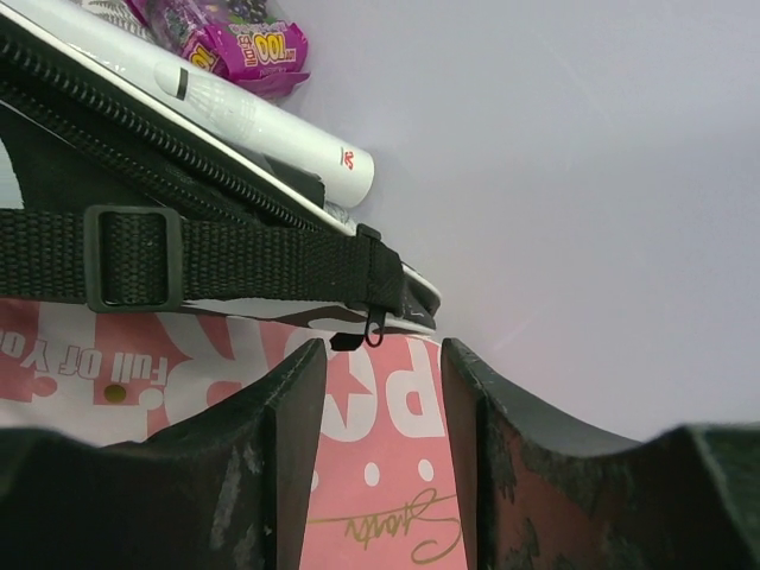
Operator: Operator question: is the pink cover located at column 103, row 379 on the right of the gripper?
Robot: No
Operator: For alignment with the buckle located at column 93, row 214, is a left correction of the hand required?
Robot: Yes
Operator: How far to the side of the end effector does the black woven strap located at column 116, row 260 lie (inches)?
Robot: 2.3 in to the left
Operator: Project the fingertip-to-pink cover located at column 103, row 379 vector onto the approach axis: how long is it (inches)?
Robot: 1.9 in
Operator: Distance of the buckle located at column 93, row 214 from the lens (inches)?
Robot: 3.9 in
